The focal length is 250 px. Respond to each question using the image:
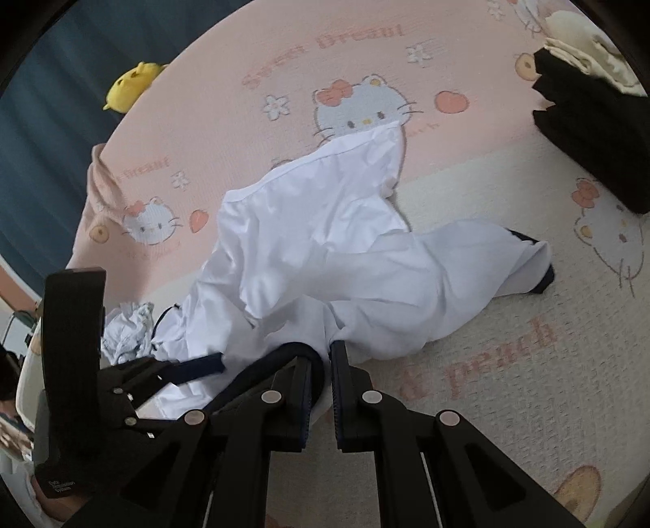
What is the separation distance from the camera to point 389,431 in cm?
6.0

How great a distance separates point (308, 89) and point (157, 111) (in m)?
0.368

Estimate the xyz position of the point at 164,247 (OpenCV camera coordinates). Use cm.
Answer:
(-44.8, -8.9, 58.2)

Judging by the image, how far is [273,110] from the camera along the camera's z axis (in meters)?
0.399

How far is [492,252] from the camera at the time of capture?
144mm

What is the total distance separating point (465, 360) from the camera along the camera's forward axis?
0.137m

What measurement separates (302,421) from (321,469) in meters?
0.105

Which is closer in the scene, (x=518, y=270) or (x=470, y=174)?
(x=518, y=270)

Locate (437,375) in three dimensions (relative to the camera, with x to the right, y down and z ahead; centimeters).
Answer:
(7.1, 6.2, 14.1)

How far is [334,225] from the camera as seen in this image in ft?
0.887

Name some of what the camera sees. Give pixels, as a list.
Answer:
- dark blue wall (40, 142)

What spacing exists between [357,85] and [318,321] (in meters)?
0.457

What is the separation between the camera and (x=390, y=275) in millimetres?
175

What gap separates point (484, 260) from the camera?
145mm

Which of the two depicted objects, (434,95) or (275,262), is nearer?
(275,262)

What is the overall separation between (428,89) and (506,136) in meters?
0.201

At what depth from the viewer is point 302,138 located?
422 millimetres

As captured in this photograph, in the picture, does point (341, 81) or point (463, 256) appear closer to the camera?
point (463, 256)
